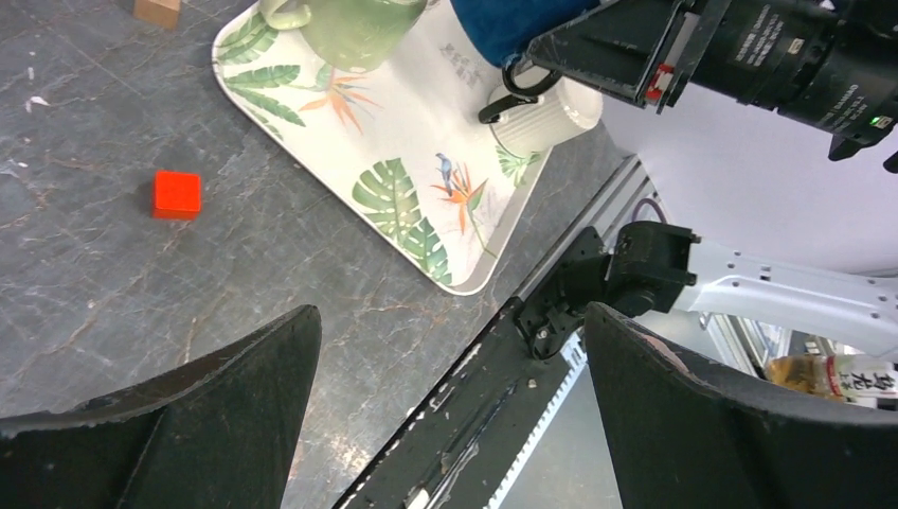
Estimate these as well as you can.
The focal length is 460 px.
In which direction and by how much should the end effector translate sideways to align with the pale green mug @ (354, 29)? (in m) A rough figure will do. 0.08 left
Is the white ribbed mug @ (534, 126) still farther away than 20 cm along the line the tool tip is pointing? yes
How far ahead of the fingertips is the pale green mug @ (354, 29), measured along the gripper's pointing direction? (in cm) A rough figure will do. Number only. 29
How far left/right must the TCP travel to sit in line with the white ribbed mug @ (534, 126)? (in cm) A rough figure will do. 9 right
